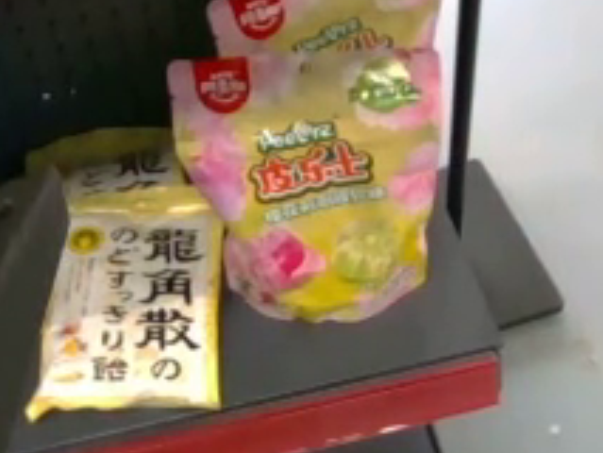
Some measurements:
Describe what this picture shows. Bags of sweets with Asian lettering, some pink and yellow-green and others pale with yellow edges, stand on a dark shelf with a red front edge.
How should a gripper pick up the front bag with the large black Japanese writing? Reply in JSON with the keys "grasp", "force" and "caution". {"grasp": "pinch the flat sealed edge at the top of the bag", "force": "gentle", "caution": "the bag is soft, so avoid crushing its contents or tearing the wrapper, and watch for the similar bag right behind it"}
Camera-to-yellow-and-white bag located at 131,301 range, in centimeters? approx. 68.4cm
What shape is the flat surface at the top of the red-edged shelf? Flat and roughly rectangular
Which is the closer of the two, point 559,205 or point 148,4? point 148,4
